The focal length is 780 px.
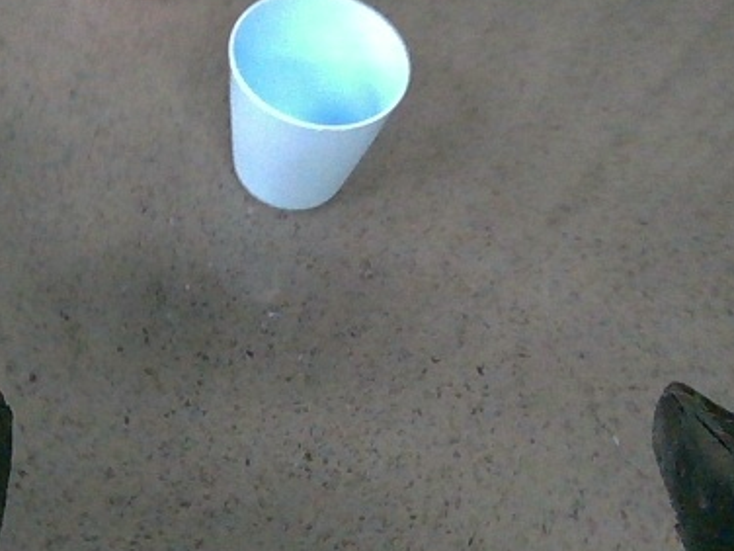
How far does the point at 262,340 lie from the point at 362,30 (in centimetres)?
14.4

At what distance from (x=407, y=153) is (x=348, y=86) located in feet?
0.209

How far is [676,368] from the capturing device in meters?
0.391

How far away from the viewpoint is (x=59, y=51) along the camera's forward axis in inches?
15.19

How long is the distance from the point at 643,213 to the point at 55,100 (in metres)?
0.312

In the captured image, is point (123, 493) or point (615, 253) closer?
point (123, 493)

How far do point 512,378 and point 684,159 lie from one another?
0.606 ft

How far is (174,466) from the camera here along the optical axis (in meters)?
0.308

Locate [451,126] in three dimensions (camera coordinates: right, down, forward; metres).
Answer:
(0.045, -0.081, 0.428)

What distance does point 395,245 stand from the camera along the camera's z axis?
383 millimetres

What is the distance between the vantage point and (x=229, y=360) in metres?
0.334

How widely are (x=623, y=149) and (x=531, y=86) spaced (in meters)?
0.061

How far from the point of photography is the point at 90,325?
32.5 cm

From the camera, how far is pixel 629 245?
16.52 inches

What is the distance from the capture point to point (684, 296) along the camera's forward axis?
1.355 ft

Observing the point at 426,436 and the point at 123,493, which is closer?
the point at 123,493

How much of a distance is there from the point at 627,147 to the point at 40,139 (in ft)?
1.042

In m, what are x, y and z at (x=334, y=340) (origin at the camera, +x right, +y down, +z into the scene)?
(-0.015, 0.029, 0.351)

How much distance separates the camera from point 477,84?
1.469ft

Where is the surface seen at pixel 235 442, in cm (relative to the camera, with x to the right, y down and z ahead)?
(-5.4, 6.8, 31.9)

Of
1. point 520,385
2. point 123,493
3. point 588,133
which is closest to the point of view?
point 123,493

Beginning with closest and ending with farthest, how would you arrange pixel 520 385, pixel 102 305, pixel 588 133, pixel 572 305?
pixel 102 305 → pixel 520 385 → pixel 572 305 → pixel 588 133
